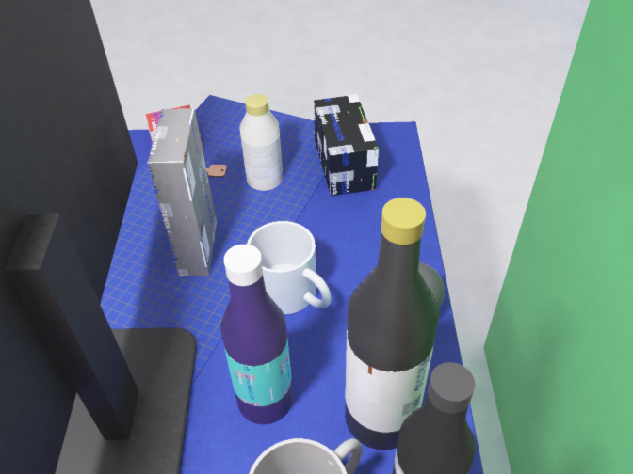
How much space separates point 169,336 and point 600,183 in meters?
0.589

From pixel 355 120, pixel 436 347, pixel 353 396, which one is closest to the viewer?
pixel 353 396

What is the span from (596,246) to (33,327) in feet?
2.336

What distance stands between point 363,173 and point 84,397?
1.522 feet

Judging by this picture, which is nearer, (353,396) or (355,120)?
(353,396)

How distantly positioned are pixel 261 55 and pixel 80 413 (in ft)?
6.258

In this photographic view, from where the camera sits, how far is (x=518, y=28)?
246.1 cm

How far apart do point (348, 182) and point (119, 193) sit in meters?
0.314

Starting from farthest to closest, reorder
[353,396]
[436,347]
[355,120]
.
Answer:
[355,120]
[436,347]
[353,396]

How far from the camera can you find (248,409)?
2.146ft

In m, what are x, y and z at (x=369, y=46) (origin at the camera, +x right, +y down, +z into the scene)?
(0.197, -0.708, 2.401)

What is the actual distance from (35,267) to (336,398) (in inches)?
14.08

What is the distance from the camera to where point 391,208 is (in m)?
0.457

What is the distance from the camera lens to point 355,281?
2.615 ft

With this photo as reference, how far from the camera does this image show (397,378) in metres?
0.547

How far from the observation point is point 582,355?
93.6cm

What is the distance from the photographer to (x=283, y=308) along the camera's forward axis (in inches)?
29.69

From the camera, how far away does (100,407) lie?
60.0 cm

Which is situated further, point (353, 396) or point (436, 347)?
point (436, 347)

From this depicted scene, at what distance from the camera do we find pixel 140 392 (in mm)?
686

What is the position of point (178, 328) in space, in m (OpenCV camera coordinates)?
(-0.159, 0.106, 0.740)

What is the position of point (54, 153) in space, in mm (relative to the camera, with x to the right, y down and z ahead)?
(-223, -71, 545)
